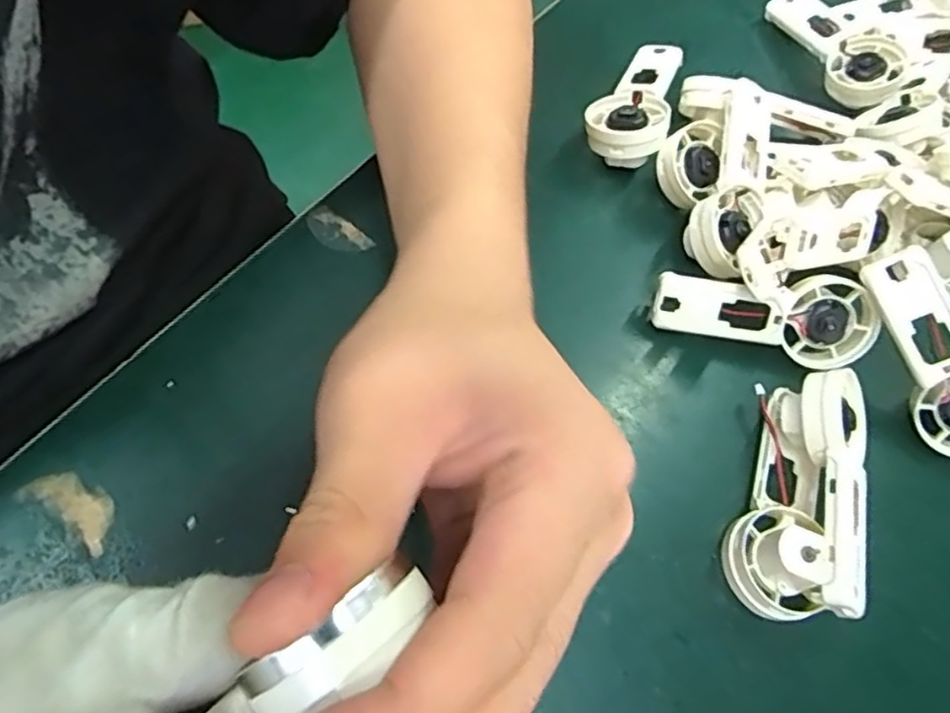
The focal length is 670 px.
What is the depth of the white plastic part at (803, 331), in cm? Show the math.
Endpoints: (657, 281), (878, 336)
Real size ≈ 10.0 cm
Size in the image = √((878 - 657)² + (336 - 281)²) = 228 px
Distance = focal length × real size / size in the image = 670 × 10.0 / 228 = 29.4 cm
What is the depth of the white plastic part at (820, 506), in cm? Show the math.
Endpoints: (806, 375), (805, 619)
Real size ≈ 9.3 cm
Size in the image = √((806 - 805)² + (619 - 375)²) = 244 px
Distance = focal length × real size / size in the image = 670 × 9.3 / 244 = 25.5 cm
